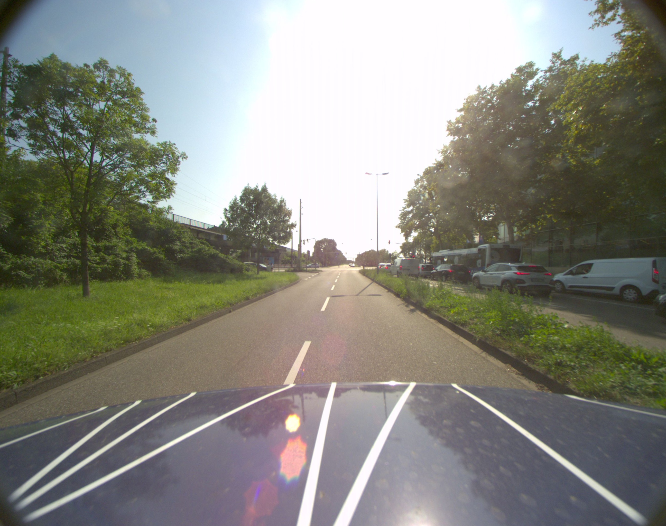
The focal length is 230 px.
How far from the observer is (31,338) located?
4.60m

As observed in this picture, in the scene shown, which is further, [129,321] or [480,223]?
[480,223]

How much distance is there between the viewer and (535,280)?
34.0ft

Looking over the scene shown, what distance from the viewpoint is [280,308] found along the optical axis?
8884mm

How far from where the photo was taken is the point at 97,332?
5.10 m

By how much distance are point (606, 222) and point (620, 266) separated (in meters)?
12.0

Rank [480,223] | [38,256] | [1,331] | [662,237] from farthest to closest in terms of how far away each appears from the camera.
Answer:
[480,223]
[662,237]
[38,256]
[1,331]

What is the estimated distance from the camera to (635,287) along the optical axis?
356 inches

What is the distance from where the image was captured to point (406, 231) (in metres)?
38.9

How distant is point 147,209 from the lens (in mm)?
8555

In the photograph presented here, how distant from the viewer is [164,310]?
737 cm

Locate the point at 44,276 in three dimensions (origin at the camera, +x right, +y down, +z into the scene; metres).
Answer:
(-10.51, 0.39, 8.49)

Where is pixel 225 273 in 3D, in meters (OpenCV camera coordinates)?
(-9.06, 0.63, 19.43)

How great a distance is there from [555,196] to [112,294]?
86.7 feet

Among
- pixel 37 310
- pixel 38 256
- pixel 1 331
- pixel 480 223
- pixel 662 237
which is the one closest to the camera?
pixel 1 331

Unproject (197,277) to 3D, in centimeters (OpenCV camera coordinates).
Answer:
(-848, 75, 1449)

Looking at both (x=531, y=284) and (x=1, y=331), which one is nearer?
(x=1, y=331)

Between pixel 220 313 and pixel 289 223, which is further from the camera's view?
pixel 289 223

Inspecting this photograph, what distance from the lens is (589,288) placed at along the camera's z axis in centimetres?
1072

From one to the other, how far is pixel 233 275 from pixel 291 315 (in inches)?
546

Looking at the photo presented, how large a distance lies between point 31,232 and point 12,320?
6.10m

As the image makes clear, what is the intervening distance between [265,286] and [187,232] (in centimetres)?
1577

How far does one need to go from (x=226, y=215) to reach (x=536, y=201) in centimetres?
2479
